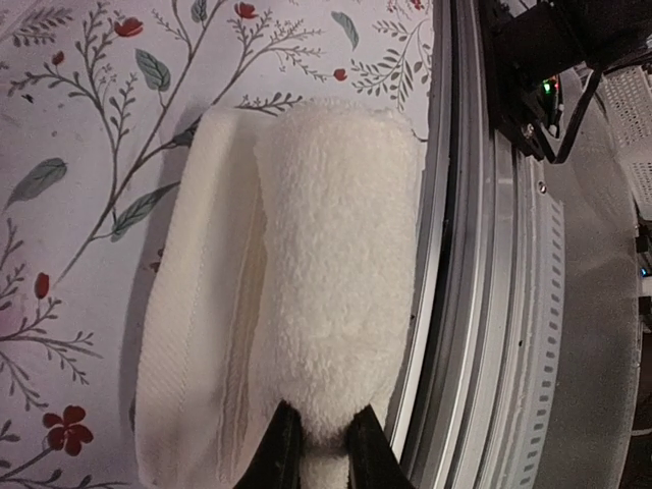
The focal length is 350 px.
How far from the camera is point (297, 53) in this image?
14.9 cm

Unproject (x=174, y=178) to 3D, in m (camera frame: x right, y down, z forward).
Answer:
(-0.052, -0.021, 0.114)

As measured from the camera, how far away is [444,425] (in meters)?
0.16

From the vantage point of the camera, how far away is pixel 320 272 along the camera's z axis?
8.0 cm

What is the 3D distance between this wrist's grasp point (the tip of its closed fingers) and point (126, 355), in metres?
0.07

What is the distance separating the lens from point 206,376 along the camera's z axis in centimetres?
10.0

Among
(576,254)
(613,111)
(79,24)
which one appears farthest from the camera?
(613,111)

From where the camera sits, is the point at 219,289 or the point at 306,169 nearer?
the point at 306,169

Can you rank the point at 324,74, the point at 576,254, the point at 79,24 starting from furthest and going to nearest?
1. the point at 576,254
2. the point at 324,74
3. the point at 79,24

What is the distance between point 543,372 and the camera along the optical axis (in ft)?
0.67

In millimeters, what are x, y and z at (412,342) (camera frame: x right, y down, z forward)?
(47, 55, 175)

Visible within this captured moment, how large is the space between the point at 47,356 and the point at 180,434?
5.0cm

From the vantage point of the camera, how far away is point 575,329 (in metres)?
0.24

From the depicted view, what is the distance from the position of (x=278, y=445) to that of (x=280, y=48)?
15.6 centimetres

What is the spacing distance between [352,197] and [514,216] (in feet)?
0.59

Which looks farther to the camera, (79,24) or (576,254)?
(576,254)

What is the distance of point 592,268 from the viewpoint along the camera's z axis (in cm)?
28.4

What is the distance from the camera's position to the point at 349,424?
7.7 cm

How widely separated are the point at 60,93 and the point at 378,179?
4.63 inches

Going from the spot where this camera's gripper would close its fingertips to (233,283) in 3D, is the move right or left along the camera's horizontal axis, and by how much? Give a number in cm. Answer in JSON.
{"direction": "left", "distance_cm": 2.9}

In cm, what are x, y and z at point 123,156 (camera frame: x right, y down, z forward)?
(-6.9, -2.9, 10.5)

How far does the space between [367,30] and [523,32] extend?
0.15m

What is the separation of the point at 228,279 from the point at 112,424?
6.4cm

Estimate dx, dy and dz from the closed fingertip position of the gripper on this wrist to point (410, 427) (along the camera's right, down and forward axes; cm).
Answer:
(4.7, 5.0, 7.2)

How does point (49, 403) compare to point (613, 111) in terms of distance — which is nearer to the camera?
point (49, 403)

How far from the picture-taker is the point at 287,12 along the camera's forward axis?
5.93 inches

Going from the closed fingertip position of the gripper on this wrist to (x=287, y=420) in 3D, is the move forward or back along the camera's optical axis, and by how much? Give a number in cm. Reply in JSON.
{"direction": "back", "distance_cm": 1.9}
